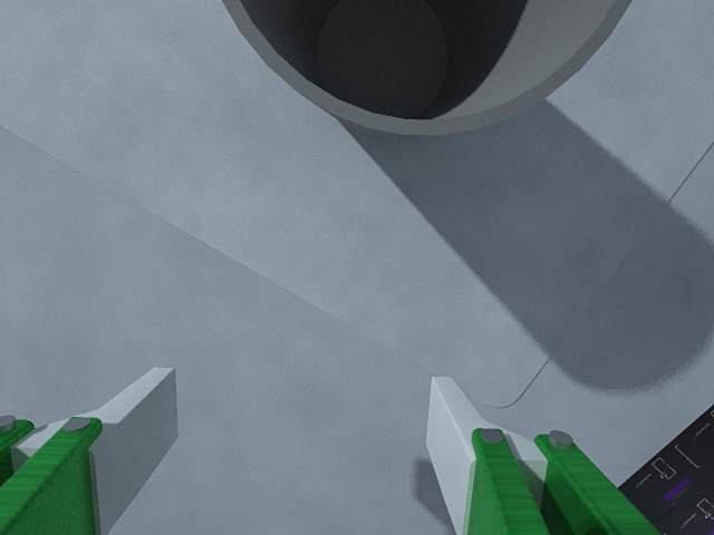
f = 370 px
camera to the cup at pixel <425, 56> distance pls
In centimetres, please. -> about 15.9cm
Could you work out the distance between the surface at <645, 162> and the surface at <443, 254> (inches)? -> about 4.0in
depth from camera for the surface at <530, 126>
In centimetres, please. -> about 17.0cm
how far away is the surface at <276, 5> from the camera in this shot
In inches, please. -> about 4.1in
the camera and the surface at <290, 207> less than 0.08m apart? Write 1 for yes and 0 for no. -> 0
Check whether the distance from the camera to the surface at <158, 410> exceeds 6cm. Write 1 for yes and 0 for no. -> 1
